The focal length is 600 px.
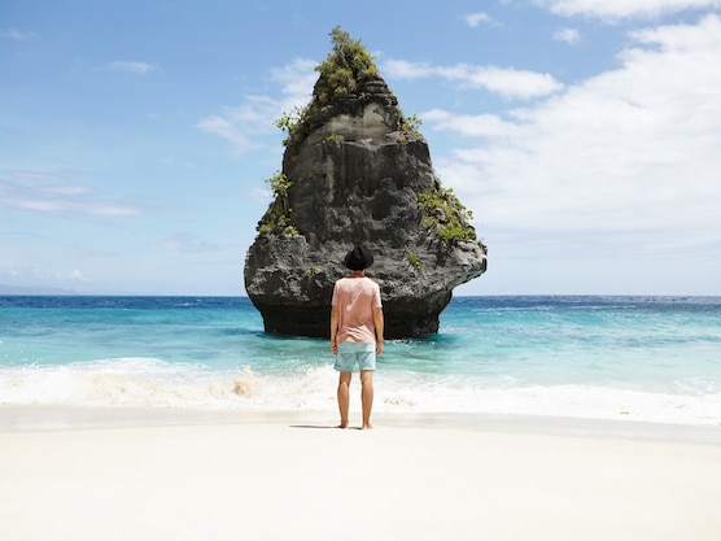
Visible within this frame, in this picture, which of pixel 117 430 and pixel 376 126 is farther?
pixel 376 126

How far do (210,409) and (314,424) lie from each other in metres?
2.04

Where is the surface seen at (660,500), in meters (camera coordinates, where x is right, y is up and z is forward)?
(1.84, -1.41, 3.73)

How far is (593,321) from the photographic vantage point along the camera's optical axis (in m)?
31.0

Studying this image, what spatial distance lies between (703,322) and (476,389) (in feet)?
81.4

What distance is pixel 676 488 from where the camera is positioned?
158 inches

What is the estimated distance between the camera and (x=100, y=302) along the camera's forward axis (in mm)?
75652

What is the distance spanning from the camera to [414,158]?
741 inches

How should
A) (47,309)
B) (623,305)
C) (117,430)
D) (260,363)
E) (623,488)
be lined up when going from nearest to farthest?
1. (623,488)
2. (117,430)
3. (260,363)
4. (47,309)
5. (623,305)

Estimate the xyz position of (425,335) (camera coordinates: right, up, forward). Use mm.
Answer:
(2188, -2166, 20212)

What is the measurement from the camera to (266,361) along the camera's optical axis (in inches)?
532

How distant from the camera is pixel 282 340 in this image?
18194 millimetres

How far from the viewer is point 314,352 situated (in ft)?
50.4

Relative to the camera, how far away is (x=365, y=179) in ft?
62.2

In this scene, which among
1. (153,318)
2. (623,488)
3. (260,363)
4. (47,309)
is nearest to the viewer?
(623,488)

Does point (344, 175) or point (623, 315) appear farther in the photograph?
point (623, 315)

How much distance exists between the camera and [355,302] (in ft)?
21.1

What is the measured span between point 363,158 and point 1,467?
1562 centimetres

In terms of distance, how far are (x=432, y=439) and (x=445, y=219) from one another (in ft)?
44.8

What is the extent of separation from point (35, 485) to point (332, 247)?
50.0ft

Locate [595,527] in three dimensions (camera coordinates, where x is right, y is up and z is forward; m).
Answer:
(1.25, -1.36, 3.21)

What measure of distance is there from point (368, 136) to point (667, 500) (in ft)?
53.7

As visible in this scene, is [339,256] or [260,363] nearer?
[260,363]
